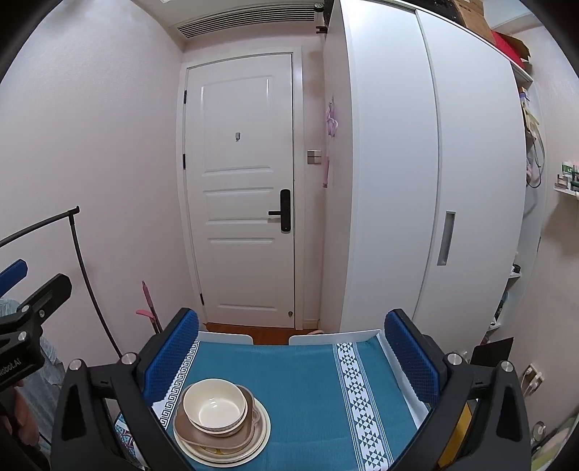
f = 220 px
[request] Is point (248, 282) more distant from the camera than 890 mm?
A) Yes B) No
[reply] A
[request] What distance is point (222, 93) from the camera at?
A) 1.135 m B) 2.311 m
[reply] A
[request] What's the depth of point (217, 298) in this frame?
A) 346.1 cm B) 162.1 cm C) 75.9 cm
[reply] B
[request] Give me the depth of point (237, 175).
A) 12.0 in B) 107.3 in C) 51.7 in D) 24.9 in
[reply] C
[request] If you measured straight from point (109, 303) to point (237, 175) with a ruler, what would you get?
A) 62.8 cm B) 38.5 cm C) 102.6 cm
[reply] C
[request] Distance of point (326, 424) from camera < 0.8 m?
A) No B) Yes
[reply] B
